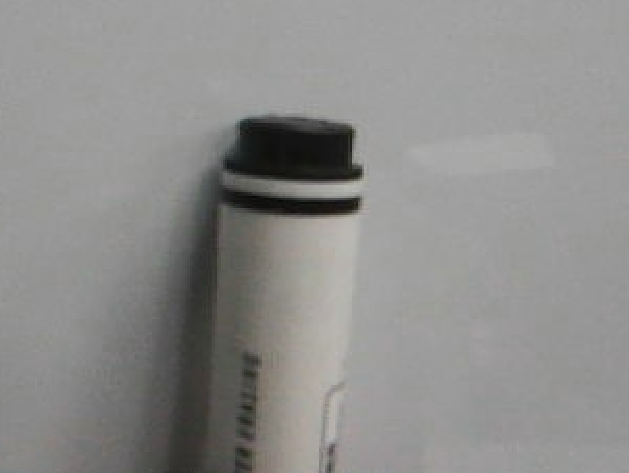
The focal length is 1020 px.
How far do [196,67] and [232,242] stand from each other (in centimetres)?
2.2

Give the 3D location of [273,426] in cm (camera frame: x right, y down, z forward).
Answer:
(-0.4, 1.8, 9.6)

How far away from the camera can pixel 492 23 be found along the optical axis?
11.8 cm

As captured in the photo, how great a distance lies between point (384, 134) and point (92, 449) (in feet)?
0.16

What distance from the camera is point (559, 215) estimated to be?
126 mm

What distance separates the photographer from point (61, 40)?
103 millimetres

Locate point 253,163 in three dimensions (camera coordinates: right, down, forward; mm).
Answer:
(-6, -7, 95)

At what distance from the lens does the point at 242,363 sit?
0.10m

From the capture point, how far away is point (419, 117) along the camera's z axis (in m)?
0.12

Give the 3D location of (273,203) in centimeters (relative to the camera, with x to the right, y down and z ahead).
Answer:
(-0.4, -0.3, 9.3)

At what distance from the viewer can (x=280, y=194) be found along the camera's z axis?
93 mm

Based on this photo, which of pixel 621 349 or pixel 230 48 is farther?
pixel 621 349

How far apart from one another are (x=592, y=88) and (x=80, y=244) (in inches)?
2.48

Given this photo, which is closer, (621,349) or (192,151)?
(192,151)

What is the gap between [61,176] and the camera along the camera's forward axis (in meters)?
0.10

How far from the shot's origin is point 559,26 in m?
0.12

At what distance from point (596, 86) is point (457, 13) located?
0.02 metres

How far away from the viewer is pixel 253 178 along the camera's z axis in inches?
3.70

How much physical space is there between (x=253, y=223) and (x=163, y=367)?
2.7 cm
